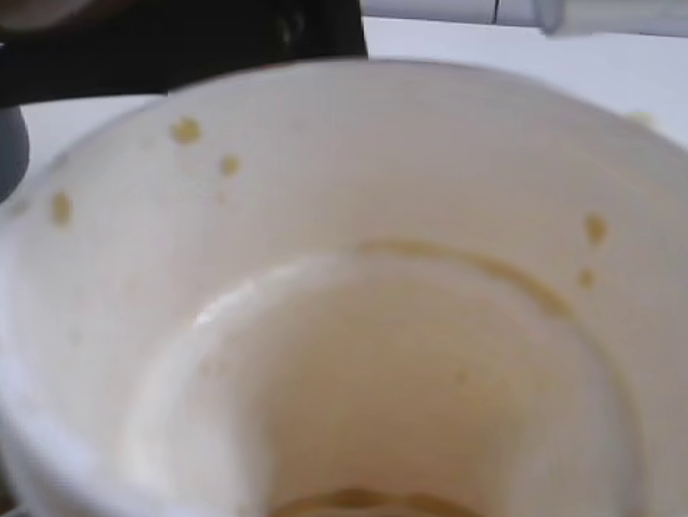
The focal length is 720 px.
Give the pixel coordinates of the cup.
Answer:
(386, 323)

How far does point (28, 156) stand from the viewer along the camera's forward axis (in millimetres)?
400

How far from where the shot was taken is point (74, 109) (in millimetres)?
455

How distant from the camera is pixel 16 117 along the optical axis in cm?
38.4

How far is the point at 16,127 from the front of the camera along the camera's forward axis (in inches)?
15.05

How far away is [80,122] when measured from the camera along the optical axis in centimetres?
44.2

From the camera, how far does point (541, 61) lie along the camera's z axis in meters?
0.537
